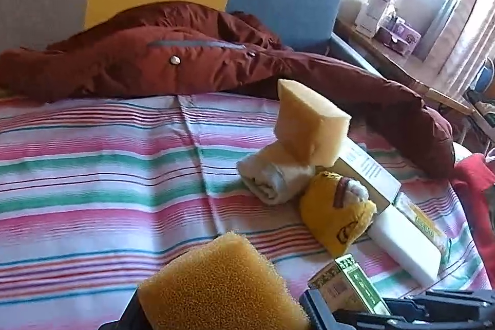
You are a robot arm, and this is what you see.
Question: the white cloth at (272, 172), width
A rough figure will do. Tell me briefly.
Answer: Something like 52 millimeters.

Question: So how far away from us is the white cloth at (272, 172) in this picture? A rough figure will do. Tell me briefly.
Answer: Around 267 millimeters.

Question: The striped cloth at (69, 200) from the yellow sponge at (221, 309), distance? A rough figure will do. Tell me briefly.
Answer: They're about 191 millimeters apart.

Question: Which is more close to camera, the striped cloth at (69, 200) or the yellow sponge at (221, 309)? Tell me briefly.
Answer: The yellow sponge is closest.

